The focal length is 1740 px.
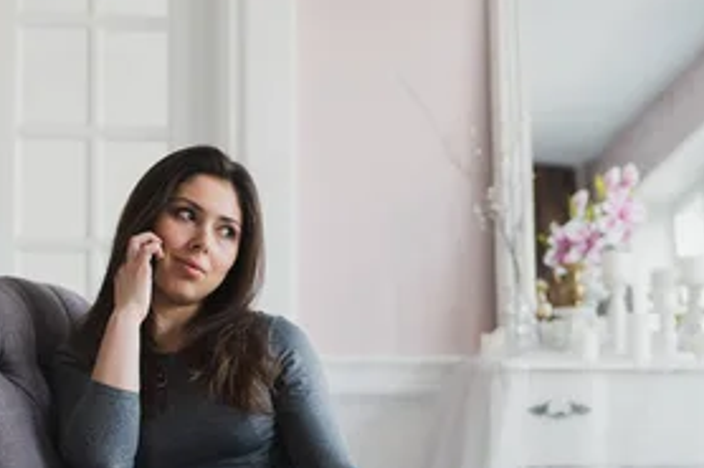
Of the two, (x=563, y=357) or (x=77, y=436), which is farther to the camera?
(x=563, y=357)

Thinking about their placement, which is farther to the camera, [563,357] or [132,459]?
[563,357]

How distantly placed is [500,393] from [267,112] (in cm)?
85

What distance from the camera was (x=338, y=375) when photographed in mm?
3835

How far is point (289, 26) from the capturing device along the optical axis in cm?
387

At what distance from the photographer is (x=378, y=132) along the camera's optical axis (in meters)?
3.92

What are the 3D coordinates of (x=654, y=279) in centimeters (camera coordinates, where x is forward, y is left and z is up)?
(383, -67, -10)

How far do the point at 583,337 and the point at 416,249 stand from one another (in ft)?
1.53

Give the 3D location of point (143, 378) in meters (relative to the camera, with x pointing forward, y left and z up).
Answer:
(2.41, 0.29, -0.20)

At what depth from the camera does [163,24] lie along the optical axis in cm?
395

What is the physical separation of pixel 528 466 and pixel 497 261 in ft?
1.99

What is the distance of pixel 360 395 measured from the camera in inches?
151

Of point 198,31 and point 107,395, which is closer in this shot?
point 107,395

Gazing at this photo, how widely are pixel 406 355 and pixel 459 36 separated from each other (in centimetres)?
74

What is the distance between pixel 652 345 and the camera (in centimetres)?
384

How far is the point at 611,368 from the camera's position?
348 centimetres

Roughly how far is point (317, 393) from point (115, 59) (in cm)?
172

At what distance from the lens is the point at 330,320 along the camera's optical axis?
12.7ft

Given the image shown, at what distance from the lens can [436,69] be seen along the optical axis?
12.9ft

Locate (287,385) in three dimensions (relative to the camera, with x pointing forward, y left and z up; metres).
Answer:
(2.39, 0.09, -0.21)

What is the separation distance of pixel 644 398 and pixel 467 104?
846mm
